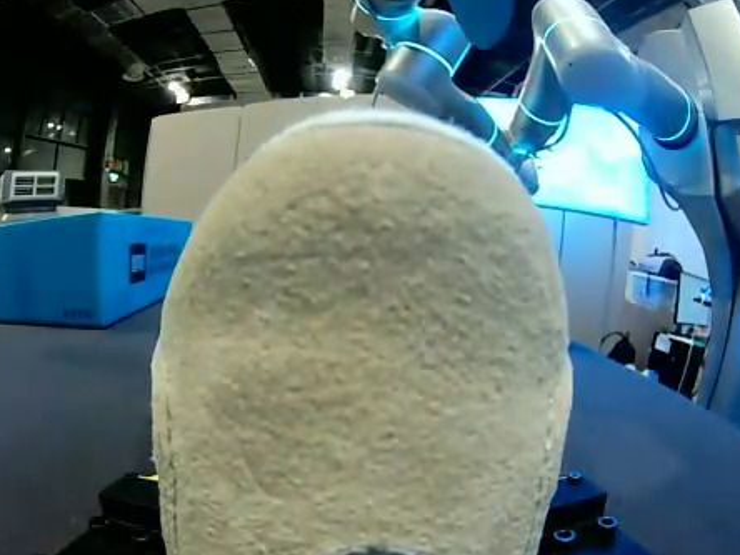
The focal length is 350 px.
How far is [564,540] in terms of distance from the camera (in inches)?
1.93

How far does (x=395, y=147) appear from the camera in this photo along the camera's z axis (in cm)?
5.1

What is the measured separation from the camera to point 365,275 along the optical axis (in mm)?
48

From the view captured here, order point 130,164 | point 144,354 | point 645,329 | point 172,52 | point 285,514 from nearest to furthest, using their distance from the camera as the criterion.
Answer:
point 285,514
point 144,354
point 645,329
point 172,52
point 130,164

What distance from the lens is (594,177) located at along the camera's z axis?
160.3 cm

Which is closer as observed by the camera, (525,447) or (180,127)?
(525,447)

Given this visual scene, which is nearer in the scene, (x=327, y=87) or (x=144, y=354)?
(x=144, y=354)

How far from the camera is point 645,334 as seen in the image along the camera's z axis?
2.224m

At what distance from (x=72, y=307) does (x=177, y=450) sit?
434 millimetres

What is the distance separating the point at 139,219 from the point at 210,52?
5706mm

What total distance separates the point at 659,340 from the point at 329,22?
5250 mm

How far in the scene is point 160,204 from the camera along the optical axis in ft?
7.707

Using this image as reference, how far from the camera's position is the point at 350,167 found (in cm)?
5.0

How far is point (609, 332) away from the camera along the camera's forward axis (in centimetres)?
214.5

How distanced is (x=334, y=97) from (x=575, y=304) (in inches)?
87.72

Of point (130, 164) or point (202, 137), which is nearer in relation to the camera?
point (202, 137)

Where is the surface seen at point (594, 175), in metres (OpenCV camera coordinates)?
(1.222, -0.597, 1.600)

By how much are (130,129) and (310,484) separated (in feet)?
22.181

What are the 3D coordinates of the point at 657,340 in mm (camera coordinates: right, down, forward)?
(1974, 345, 1788)

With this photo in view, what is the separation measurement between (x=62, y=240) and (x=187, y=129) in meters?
2.520

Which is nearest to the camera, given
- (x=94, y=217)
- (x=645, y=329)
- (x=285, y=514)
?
(x=285, y=514)

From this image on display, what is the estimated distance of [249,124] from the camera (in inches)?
90.34

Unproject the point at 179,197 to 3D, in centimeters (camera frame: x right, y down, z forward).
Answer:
(-142.4, -64.8, 234.9)
